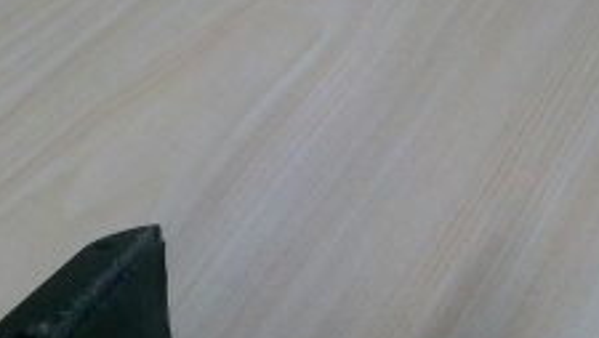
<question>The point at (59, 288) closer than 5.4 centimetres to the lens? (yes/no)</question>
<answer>no</answer>
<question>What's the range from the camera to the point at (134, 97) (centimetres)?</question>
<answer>18.2 centimetres</answer>
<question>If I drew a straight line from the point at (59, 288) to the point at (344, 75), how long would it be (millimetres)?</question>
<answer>127 millimetres</answer>
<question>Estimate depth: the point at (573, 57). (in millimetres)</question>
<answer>185 millimetres</answer>
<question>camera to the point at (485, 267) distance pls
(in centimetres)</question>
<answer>14.8 centimetres</answer>
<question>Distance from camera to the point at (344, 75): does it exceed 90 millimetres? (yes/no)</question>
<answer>yes</answer>
